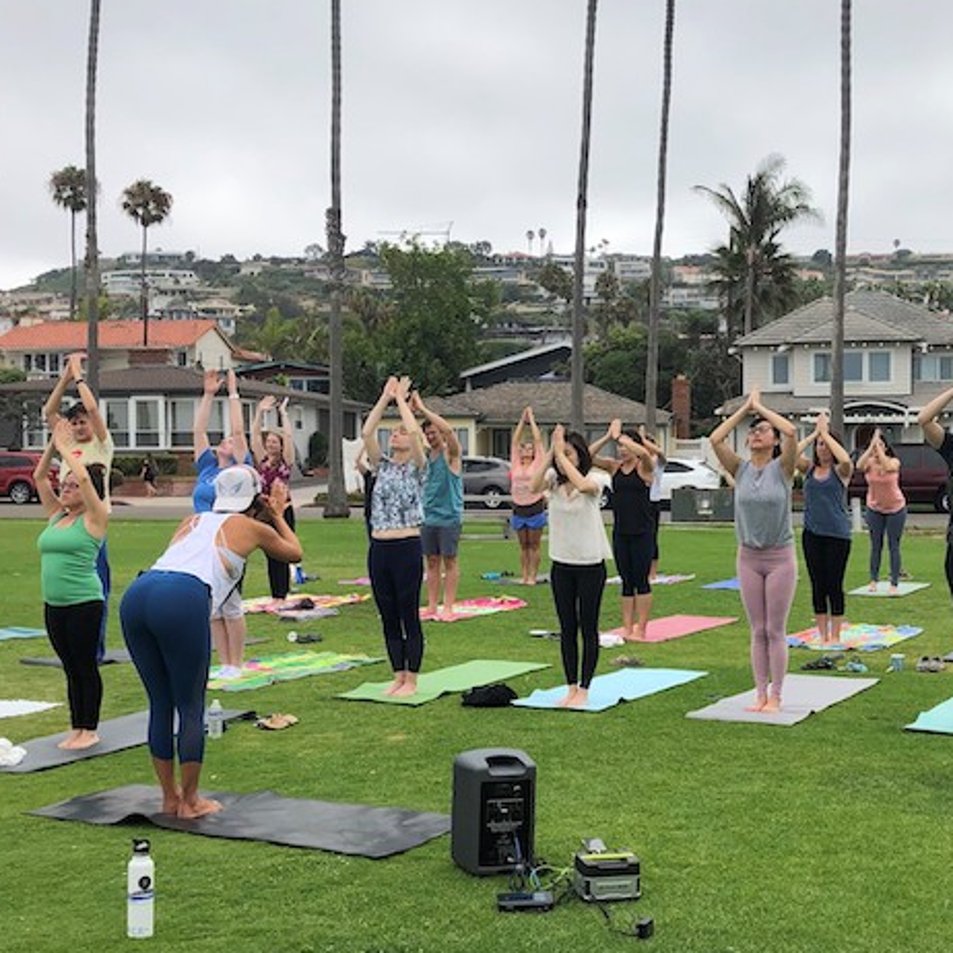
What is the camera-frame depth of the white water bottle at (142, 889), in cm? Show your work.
Edge pixels: (141, 838), (141, 939)
True span across the view ≈ 35.3 cm
Span in pixels = 939 - 838 = 101 px
Focal length ≈ 1450 px
Depth = focal length * true span / span in pixels = 1450 * 35.3 / 101 = 506.8 cm
